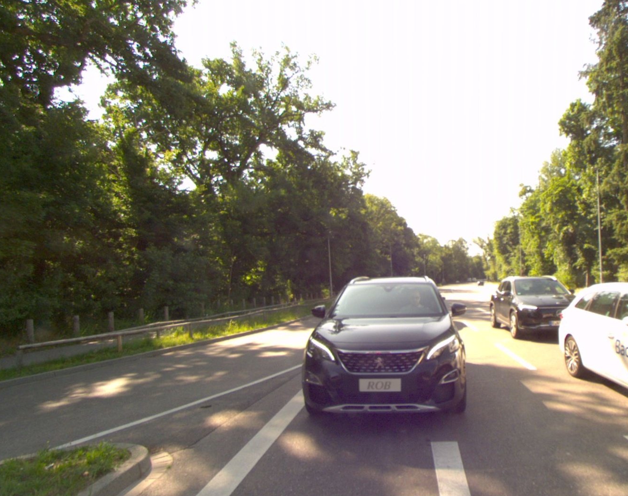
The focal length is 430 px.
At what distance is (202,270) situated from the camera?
2823 centimetres

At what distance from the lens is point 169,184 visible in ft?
86.2

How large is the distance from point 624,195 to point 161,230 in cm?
3610

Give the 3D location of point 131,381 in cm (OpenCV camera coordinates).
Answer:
(-351, 271, 932)

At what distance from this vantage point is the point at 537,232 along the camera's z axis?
6175 cm

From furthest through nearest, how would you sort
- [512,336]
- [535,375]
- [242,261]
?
[242,261] → [512,336] → [535,375]

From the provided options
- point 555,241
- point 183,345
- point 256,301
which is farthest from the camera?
point 555,241

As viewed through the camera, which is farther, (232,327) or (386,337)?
(232,327)

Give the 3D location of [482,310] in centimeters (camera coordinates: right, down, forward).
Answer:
(915, 333, 2172)

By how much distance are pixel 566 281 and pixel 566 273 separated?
1434 millimetres

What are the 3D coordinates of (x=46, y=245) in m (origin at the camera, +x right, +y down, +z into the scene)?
(-9.85, 0.05, 19.01)

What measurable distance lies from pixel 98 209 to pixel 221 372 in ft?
50.2

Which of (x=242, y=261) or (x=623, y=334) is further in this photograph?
(x=242, y=261)

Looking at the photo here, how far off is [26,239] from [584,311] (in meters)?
18.5

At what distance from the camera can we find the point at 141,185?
24.6 meters

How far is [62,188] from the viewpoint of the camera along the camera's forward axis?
765 inches

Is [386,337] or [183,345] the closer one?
[386,337]

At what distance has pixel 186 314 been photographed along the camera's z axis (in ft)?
73.3

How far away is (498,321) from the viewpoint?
1182 cm

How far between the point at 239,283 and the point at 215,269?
7.81 metres

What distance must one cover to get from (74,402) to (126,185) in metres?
21.6

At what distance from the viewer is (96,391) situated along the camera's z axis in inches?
342

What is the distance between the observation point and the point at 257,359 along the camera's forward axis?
10550 mm
